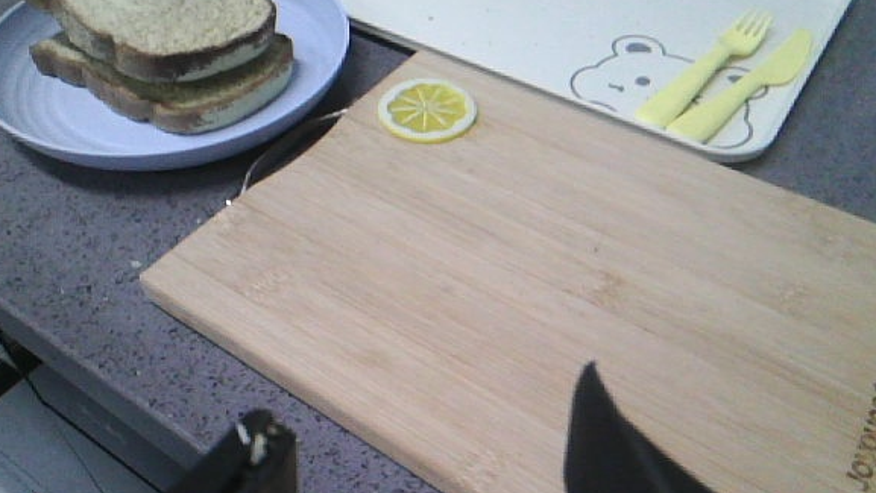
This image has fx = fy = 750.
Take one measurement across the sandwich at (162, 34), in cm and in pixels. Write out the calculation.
Physical span ≈ 15.9 cm
Edges: (36, 62), (275, 10)
Span in pixels = √((275 - 36)² + (62 - 10)²) = 245 px
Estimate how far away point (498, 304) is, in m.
0.34
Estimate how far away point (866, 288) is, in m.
0.35
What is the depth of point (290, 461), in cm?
11.2
